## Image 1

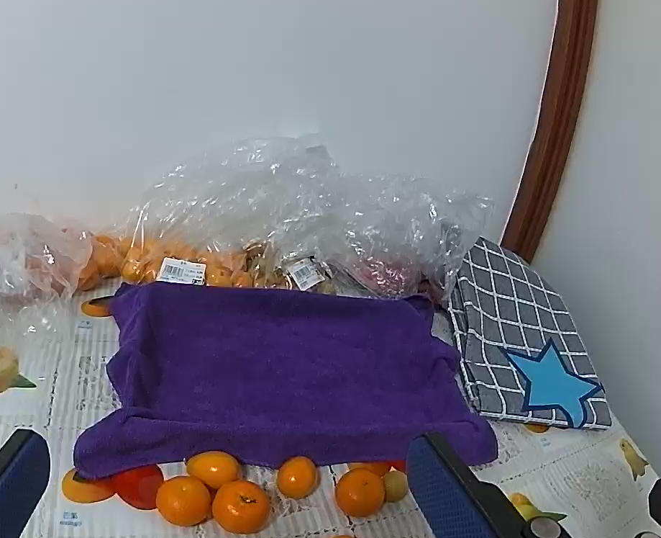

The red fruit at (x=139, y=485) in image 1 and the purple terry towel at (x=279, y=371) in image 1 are 0.194 meters apart.
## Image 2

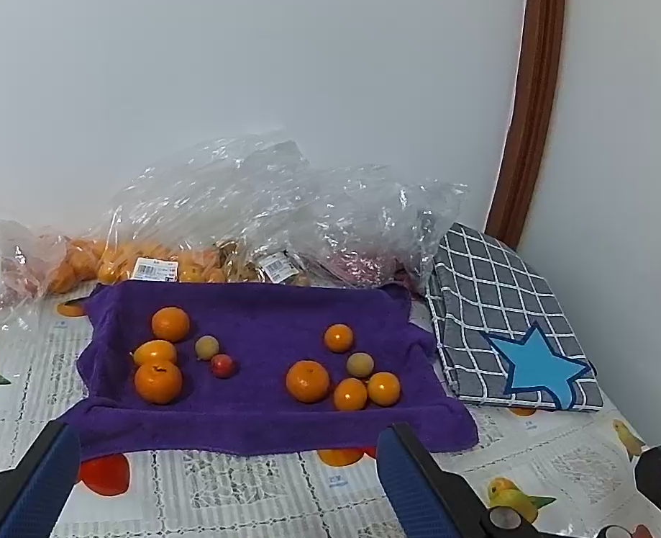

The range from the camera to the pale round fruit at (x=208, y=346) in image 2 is 0.430 meters.
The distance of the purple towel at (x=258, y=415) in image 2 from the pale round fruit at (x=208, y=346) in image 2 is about 0.116 meters.
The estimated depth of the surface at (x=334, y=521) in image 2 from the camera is 0.308 meters.
